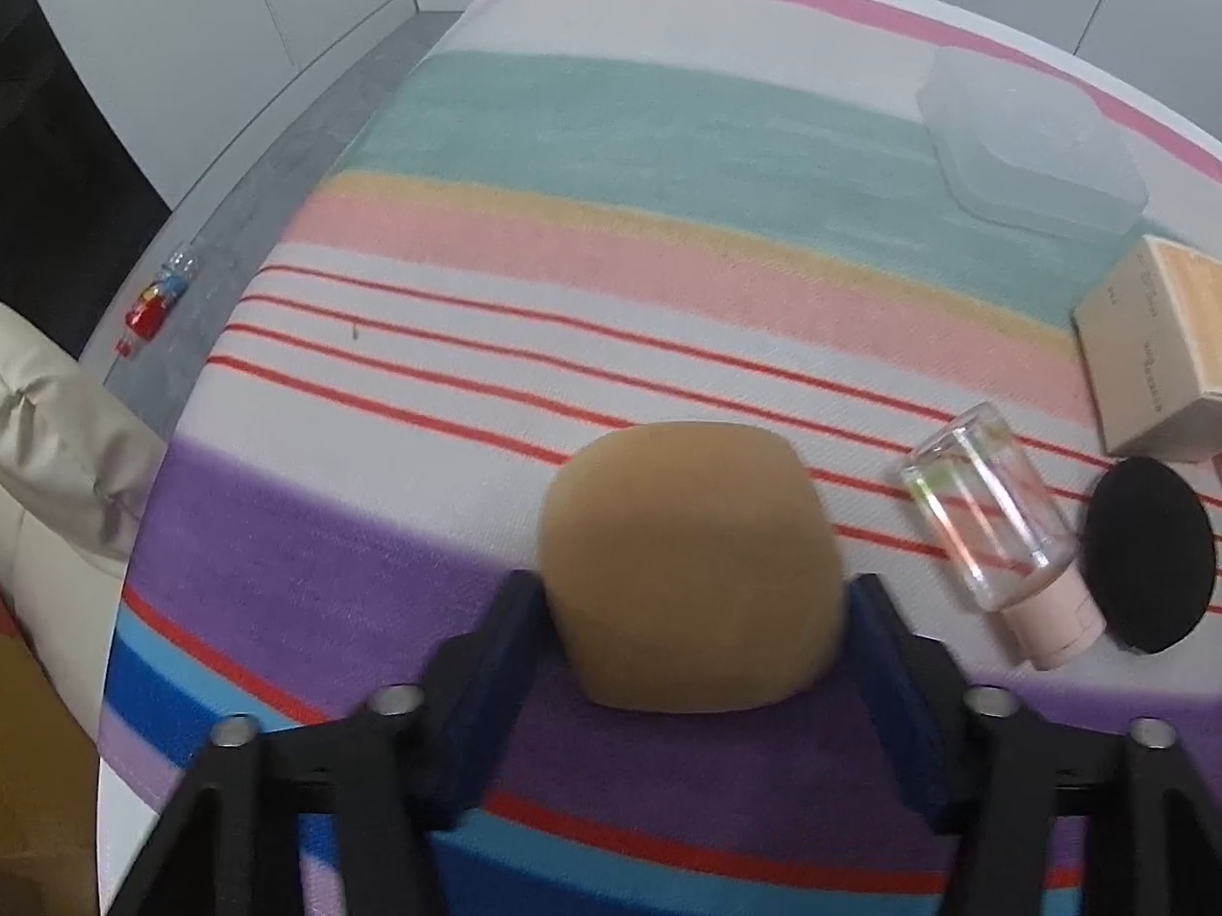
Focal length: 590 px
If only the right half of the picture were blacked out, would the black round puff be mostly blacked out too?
Yes.
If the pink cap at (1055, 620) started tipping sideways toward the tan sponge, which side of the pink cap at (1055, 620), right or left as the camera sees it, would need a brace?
Left.
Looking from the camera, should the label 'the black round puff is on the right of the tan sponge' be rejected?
No.
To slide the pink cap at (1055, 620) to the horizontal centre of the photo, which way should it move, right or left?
Left.
